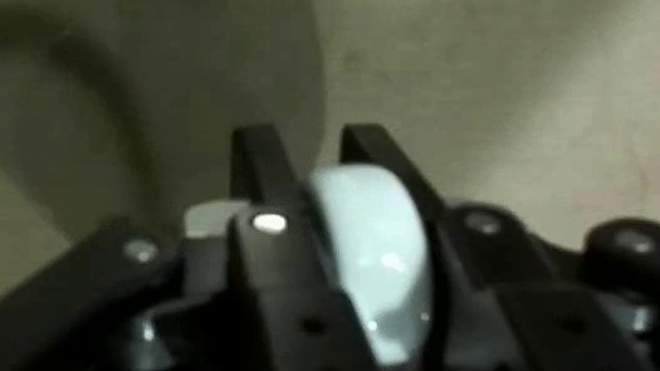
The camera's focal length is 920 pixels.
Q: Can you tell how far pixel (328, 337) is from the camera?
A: 0.099 m
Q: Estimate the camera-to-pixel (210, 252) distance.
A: 0.131 m
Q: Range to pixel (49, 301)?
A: 0.107 m
